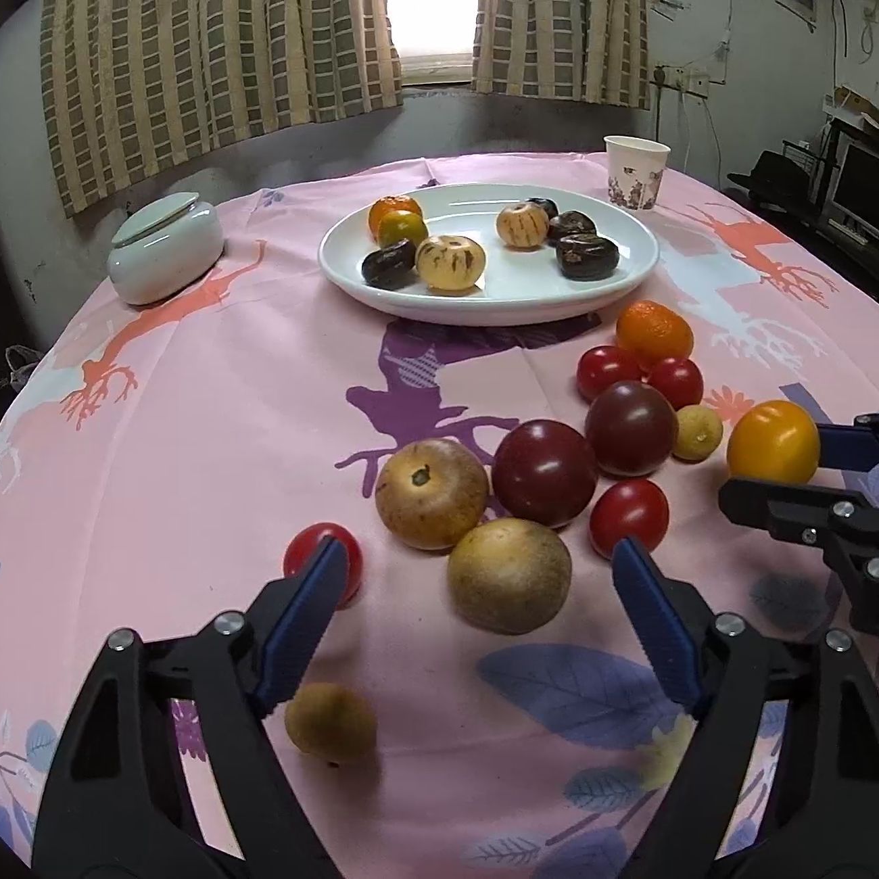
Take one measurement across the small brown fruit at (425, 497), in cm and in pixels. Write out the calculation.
Actual span ≈ 4.0 cm
Opposite edges: (392, 532), (471, 452)
Span in pixels = √((471 − 392)² + (532 − 452)²) = 112 px
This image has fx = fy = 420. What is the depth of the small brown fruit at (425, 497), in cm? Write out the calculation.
Depth = focal length × actual span ÷ span in pixels = 420 × 4.0 ÷ 112 = 15.0 cm
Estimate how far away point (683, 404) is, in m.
0.182
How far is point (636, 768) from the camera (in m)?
0.093
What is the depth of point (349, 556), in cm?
13.3
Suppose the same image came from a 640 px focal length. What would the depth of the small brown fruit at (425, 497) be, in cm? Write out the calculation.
Depth = focal length × actual span ÷ span in pixels = 640 × 4.0 ÷ 112 = 22.9 cm
